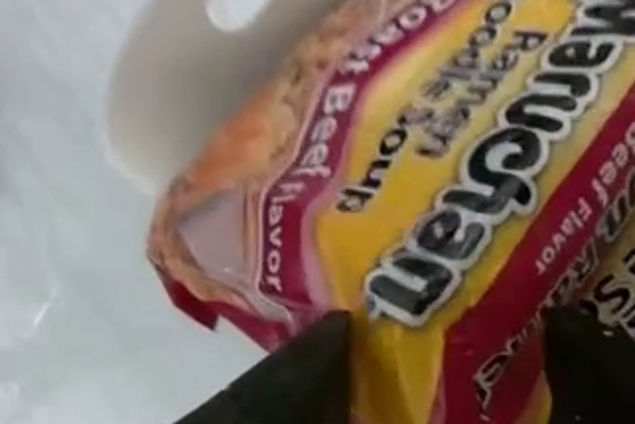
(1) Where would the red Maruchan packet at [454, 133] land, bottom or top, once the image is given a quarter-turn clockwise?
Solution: bottom
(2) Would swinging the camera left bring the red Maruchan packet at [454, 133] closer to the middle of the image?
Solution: no
